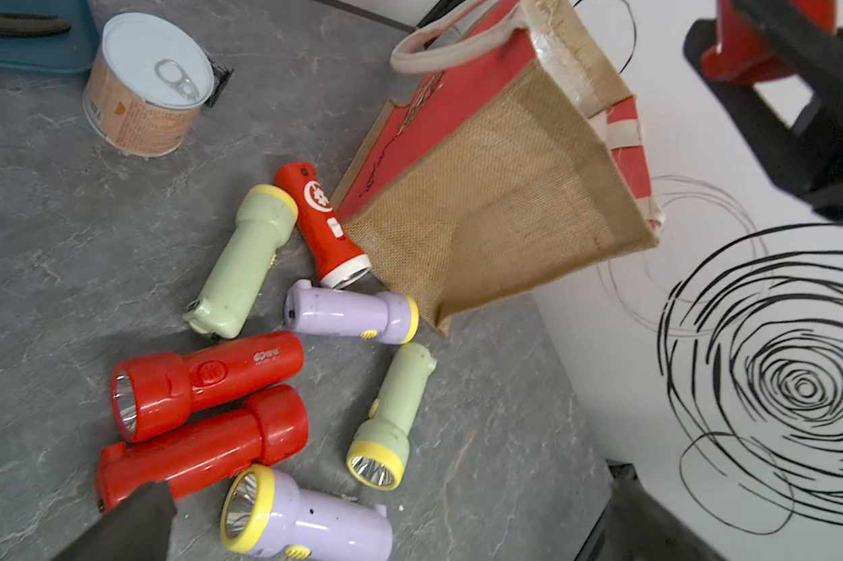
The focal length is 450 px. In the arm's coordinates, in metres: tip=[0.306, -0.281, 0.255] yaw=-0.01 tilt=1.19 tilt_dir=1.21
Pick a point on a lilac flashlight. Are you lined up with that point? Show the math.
Lilac flashlight: pixel (297, 521)
Where the gripper would land if it went straight down: (100, 542)
Offset right in the image ≈ 0.100 m
Offset up in the image ≈ 0.012 m
Image right, in the arm's axes = (cos(yaw), sin(yaw)) = (cos(-0.01), sin(-0.01)) = (1.000, -0.010)
Image up, in the arm's axes = (-sin(yaw), cos(yaw)) = (0.010, 1.000)
Move = offset right × image right + offset up × image up = 0.100 × (1.000, -0.010) + 0.012 × (0.010, 1.000) = (0.100, 0.011) m
Target = tip + move = (0.306, -0.281) + (0.100, 0.011) = (0.406, -0.270) m
Length of the move = √(0.100² + 0.011²) = 0.101 m
Lined up (within 0.02 m)? 0.101 ≥ 0.02, so no
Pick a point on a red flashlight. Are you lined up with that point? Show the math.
Red flashlight: pixel (162, 386)
Where the gripper would land if it went straight down: (100, 542)
Offset right in the image ≈ 0.000 m
Offset up in the image ≈ 0.071 m
Image right, in the arm's axes = (cos(yaw), sin(yaw)) = (cos(-0.01), sin(-0.01)) = (1.000, -0.010)
Image up, in the arm's axes = (-sin(yaw), cos(yaw)) = (0.010, 1.000)
Move = offset right × image right + offset up × image up = 0.000 × (1.000, -0.010) + 0.071 × (0.010, 1.000) = (0.001, 0.071) m
Target = tip + move = (0.306, -0.281) + (0.001, 0.071) = (0.307, -0.210) m
Length of the move = √(0.001² + 0.071²) = 0.071 m
Lined up (within 0.02 m)? 0.071 ≥ 0.02, so no
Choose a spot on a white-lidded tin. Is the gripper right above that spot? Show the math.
White-lidded tin: pixel (148, 88)
Where the gripper would land if it went straight down: (100, 542)
Offset right in the image ≈ -0.063 m (measured parallel to the ground, though from here the point appears right of the landing spot)
Offset up in the image ≈ 0.246 m
Image right, in the arm's axes = (cos(yaw), sin(yaw)) = (cos(-0.01), sin(-0.01)) = (1.000, -0.010)
Image up, in the arm's axes = (-sin(yaw), cos(yaw)) = (0.010, 1.000)
Move = offset right × image right + offset up × image up = -0.063 × (1.000, -0.010) + 0.246 × (0.010, 1.000) = (-0.061, 0.247) m
Target = tip + move = (0.306, -0.281) + (-0.061, 0.247) = (0.245, -0.034) m
Length of the move = √((-0.061)² + 0.247²) = 0.254 m
Lined up (within 0.02 m)? 0.254 ≥ 0.02, so no
